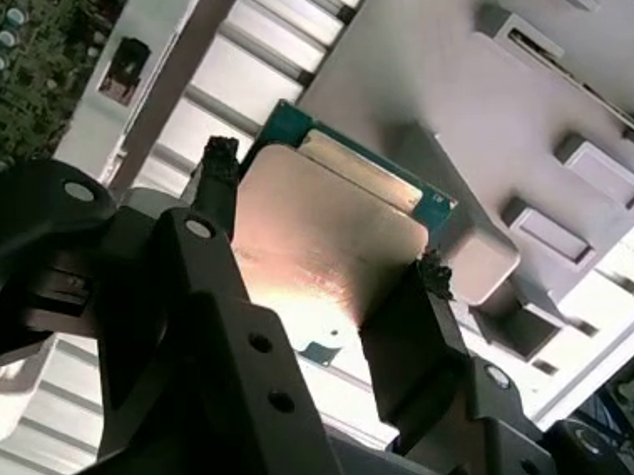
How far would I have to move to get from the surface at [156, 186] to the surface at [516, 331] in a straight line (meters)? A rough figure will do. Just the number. 0.25
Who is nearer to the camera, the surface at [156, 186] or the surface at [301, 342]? surface at [301, 342]
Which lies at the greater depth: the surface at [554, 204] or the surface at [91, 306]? surface at [554, 204]
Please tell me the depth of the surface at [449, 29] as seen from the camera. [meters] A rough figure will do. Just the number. 0.37
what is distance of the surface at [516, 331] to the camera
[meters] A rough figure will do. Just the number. 0.44
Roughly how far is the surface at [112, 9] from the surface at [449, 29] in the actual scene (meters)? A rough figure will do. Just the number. 0.17
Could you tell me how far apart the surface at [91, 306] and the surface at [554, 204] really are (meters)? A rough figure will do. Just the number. 0.36
